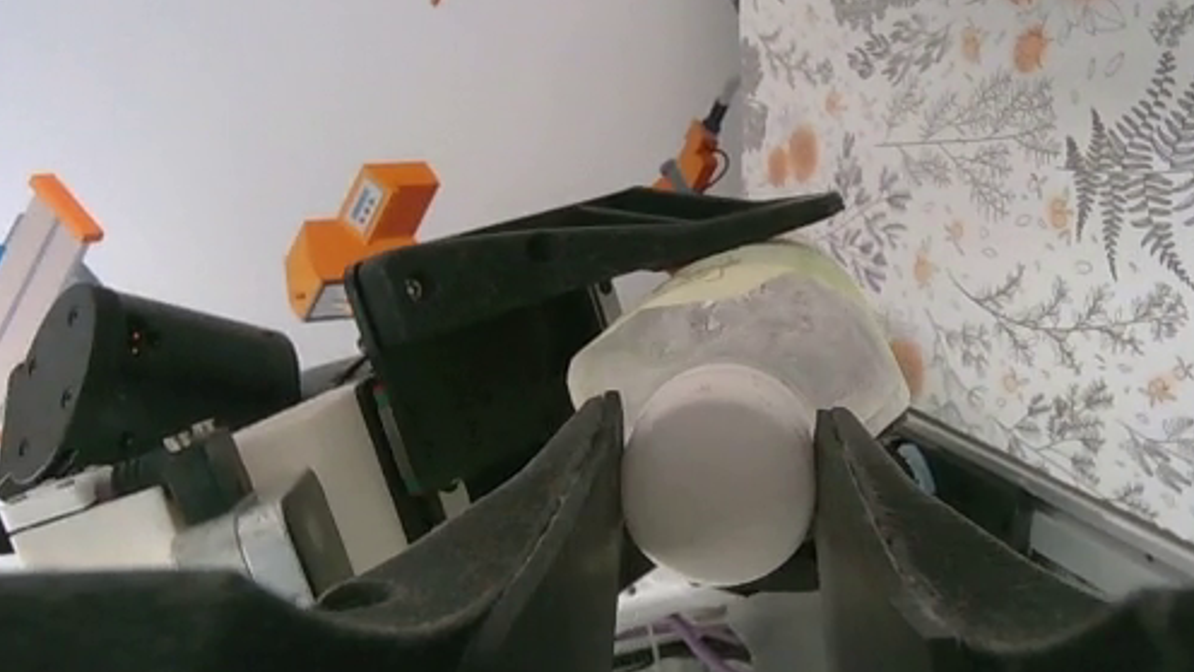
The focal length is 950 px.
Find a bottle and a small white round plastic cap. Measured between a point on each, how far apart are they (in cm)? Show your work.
Bottle: at (759, 338), depth ≈ 17.6 cm
Small white round plastic cap: at (720, 446), depth ≈ 13.4 cm
Difference across the image ≈ 1.5 cm
Depth difference = 17.6 - 13.4 = 4.2 cm
Straight-line distance = sqrt(difference across the image^2 + depth difference^2) = sqrt(1.5^2 + 4.2^2) = 4.5 cm
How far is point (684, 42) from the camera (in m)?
0.805
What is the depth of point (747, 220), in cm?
25.1
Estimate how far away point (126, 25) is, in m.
0.634
